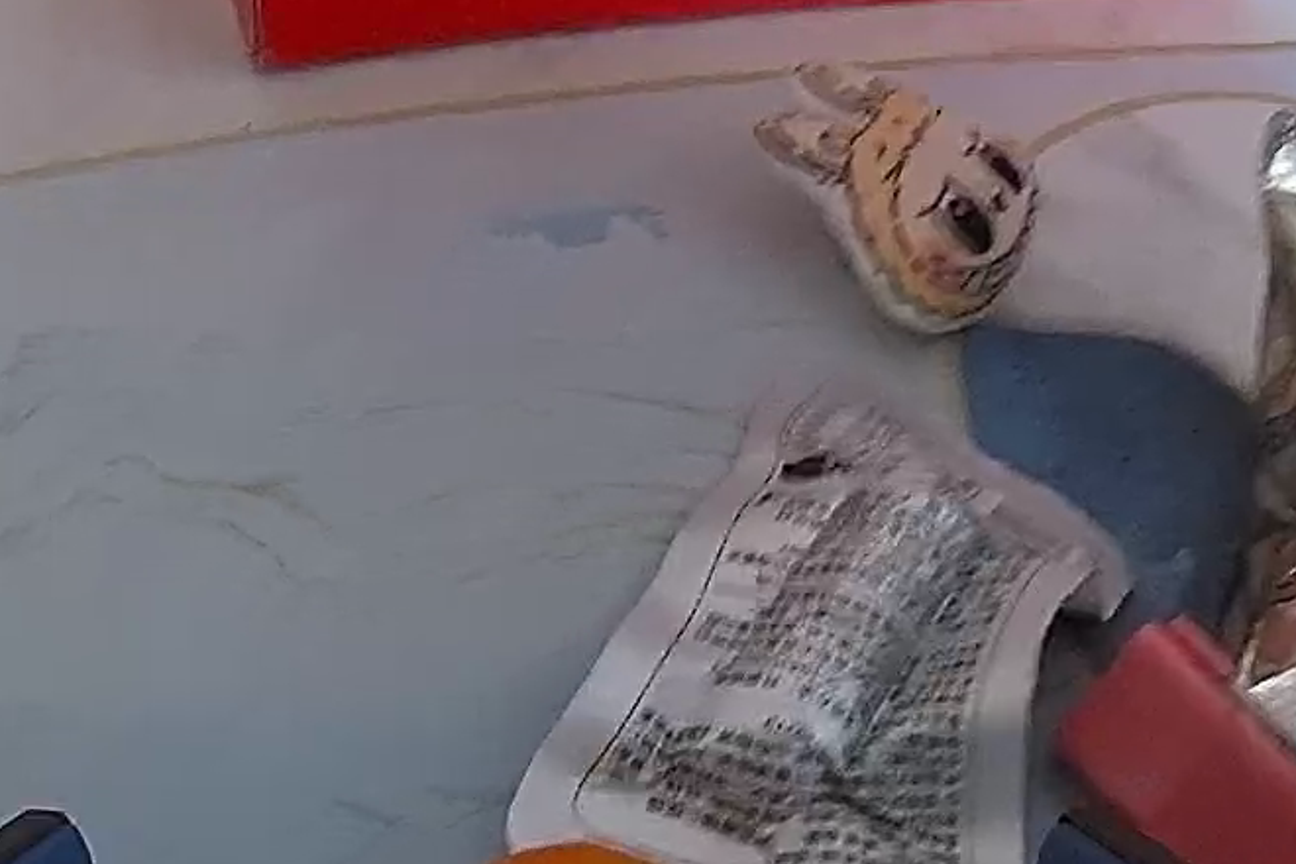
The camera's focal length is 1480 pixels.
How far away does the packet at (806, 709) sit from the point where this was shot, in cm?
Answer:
19.5
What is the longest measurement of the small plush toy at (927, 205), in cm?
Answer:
5.1
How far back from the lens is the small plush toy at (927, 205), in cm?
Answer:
25.5
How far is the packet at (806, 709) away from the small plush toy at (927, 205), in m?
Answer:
0.105
